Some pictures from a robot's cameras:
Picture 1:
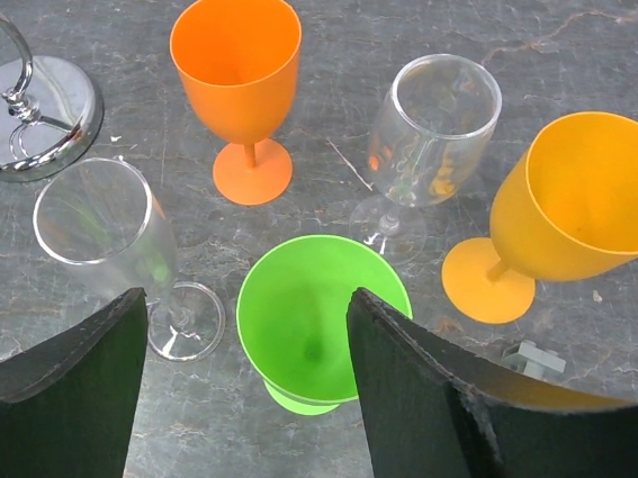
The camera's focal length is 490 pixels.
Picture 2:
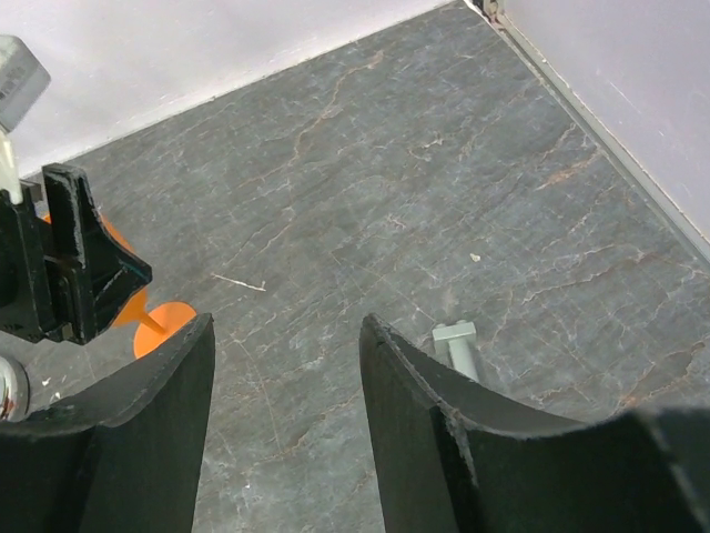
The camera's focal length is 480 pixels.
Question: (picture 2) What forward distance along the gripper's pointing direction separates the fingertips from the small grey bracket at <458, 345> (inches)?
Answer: about 4.1 inches

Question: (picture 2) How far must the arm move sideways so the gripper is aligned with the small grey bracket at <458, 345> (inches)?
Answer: 5.1 inches right

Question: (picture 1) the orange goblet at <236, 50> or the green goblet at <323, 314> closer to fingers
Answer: the green goblet

